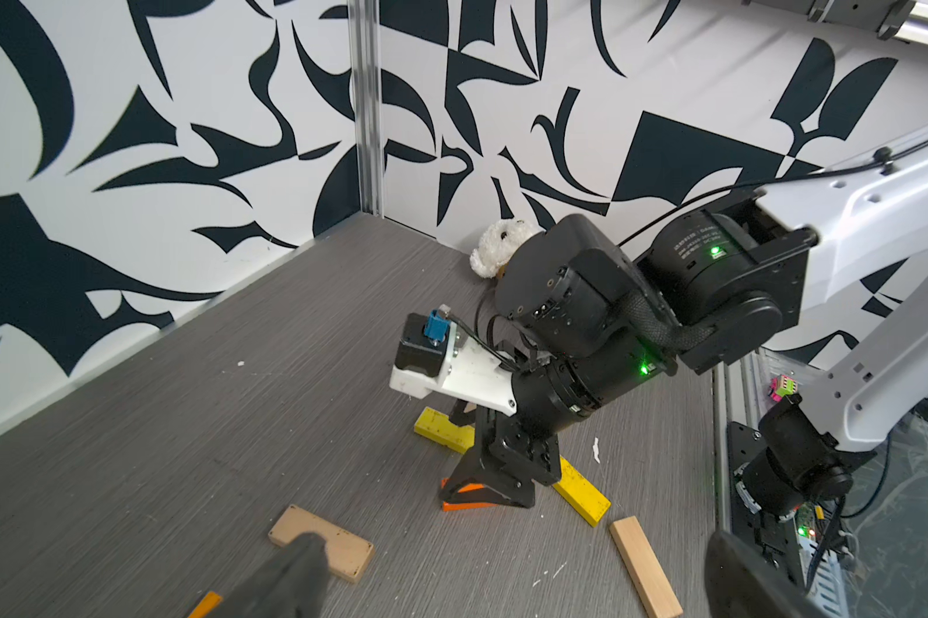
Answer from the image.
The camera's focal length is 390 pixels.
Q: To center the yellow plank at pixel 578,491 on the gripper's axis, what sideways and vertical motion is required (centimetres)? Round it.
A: right by 8 centimetres / down by 26 centimetres
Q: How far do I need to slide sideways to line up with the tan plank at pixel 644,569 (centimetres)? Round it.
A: right by 14 centimetres
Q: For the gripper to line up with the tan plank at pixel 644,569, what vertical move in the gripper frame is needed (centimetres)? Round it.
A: down by 29 centimetres
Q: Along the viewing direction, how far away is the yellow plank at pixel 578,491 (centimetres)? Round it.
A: 44 centimetres
